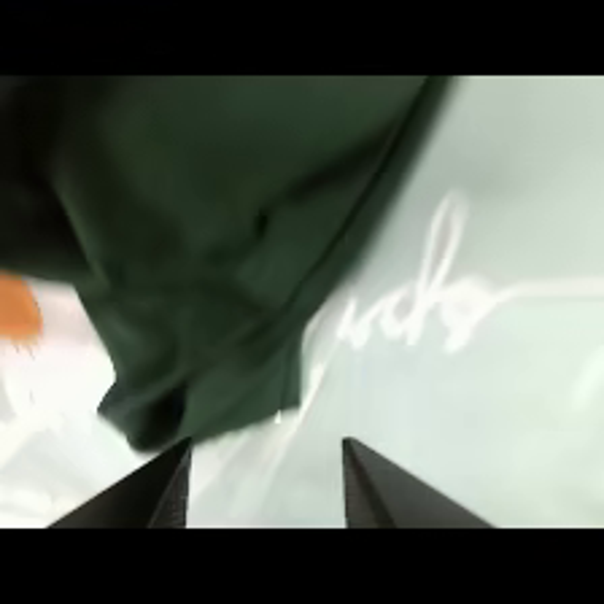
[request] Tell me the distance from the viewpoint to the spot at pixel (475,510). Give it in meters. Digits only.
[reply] 0.211
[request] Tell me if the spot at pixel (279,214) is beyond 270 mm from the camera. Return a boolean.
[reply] false
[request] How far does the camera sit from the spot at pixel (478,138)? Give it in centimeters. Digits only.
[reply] 15.4
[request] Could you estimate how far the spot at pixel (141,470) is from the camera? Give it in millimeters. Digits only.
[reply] 165
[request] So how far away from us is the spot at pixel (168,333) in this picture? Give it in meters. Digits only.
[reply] 0.223
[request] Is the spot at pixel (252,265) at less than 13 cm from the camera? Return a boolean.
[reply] false
